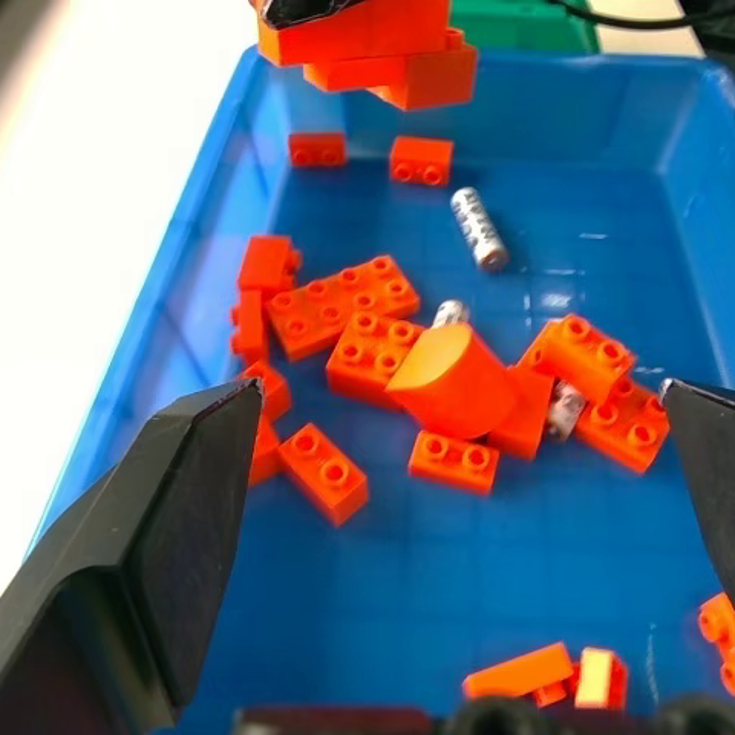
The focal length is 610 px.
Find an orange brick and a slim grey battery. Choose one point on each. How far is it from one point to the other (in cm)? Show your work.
Orange brick: pixel (326, 475), depth ≈ 19.2 cm
Slim grey battery: pixel (476, 225), depth ≈ 26.8 cm
Difference in the image plane ≈ 11.3 cm
Depth difference = 26.8 − 19.2 = 7.6 cm
Total distance = √(difference in the image plane² + depth difference²) = √(11.3² + 7.6²) = 13.6 cm
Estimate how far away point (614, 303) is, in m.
0.258
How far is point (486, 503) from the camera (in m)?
0.206
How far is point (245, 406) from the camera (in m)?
0.095
